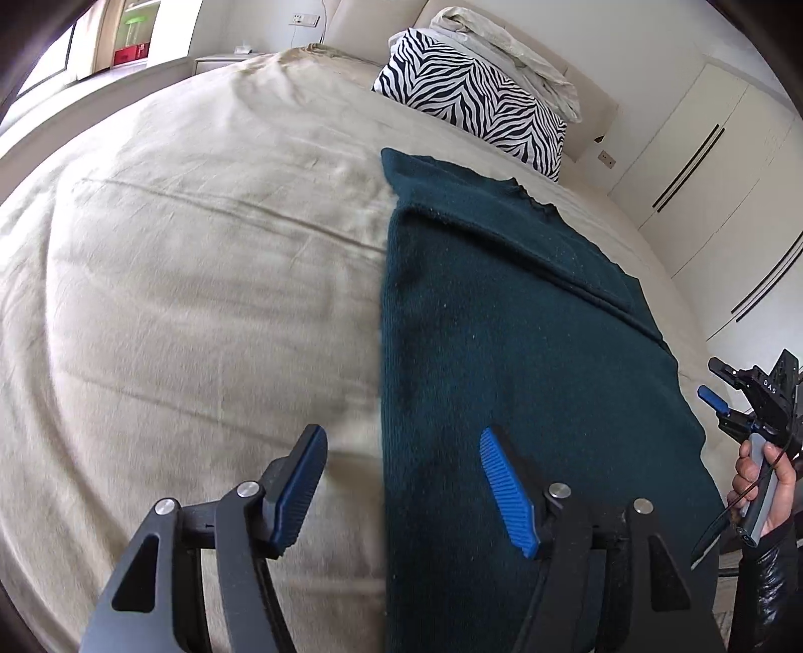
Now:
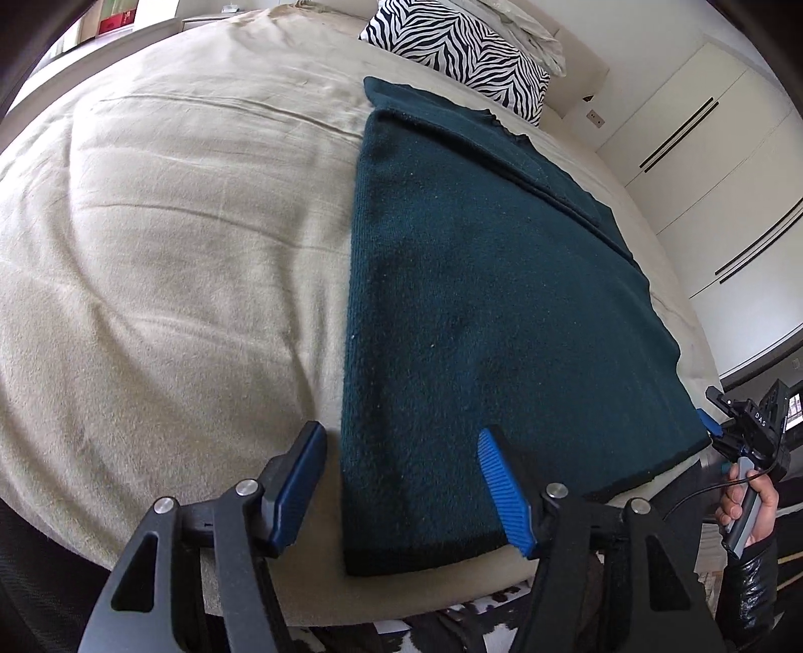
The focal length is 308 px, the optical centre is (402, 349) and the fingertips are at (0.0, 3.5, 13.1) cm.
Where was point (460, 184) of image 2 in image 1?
[498, 305]
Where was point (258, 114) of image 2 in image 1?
[256, 225]
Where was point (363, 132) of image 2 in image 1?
[386, 243]
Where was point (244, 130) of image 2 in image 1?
[239, 259]
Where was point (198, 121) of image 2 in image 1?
[183, 238]
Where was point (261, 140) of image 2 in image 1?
[261, 279]
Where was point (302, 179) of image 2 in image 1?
[317, 343]
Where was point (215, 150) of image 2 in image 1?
[204, 296]
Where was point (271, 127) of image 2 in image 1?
[273, 250]
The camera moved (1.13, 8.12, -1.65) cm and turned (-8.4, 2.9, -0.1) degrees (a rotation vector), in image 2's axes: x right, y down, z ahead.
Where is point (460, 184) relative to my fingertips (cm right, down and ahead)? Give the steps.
In image 1: (498, 305)
Lens distortion: too large to triangulate
Depth ~ 24.4 cm
Right of the camera ~ 5.2 cm
Down from the camera ~ -14.8 cm
Offset = (right, down, depth) - fingertips = (5.2, -14.8, 24.4) - (0.0, 3.5, 13.1) = (5.2, -18.3, 11.3) cm
Between the fingers? no
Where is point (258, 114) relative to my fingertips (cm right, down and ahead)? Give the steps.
In image 1: (256, 225)
Lens distortion: too large to triangulate
Depth ~ 17.1 cm
Right of the camera ~ -11.4 cm
Down from the camera ~ -18.6 cm
Offset = (right, down, depth) - fingertips = (-11.4, -18.6, 17.1) - (0.0, 3.5, 13.1) = (-11.4, -22.1, 4.0) cm
Between the fingers? no
